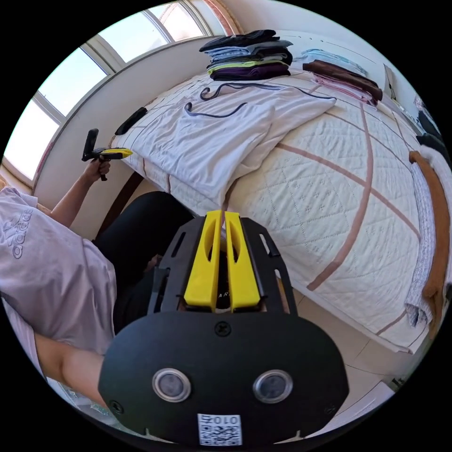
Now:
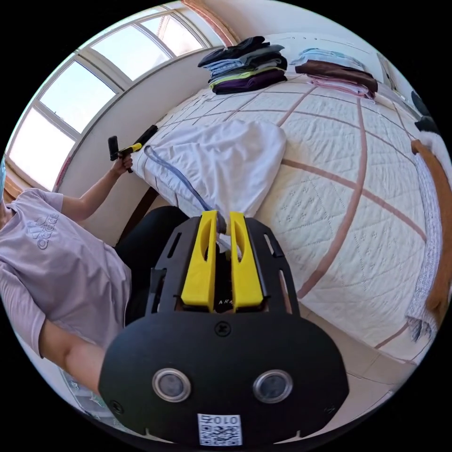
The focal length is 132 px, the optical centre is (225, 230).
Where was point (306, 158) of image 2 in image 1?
[320, 151]
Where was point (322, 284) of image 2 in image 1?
[337, 275]
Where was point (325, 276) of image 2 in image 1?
[340, 268]
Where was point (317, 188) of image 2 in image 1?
[332, 182]
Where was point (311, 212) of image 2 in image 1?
[329, 204]
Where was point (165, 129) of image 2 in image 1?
[156, 111]
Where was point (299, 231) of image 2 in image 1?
[318, 222]
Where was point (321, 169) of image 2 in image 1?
[335, 164]
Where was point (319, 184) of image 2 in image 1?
[334, 178]
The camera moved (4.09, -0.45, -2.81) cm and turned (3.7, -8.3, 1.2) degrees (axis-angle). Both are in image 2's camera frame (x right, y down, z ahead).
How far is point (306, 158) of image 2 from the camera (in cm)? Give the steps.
In image 1: (320, 151)
Lens distortion: too large to triangulate
Depth by eye ≈ 16.6 cm
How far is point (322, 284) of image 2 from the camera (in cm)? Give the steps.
In image 1: (337, 275)
Lens distortion: too large to triangulate
Depth by eye ≈ 13.0 cm
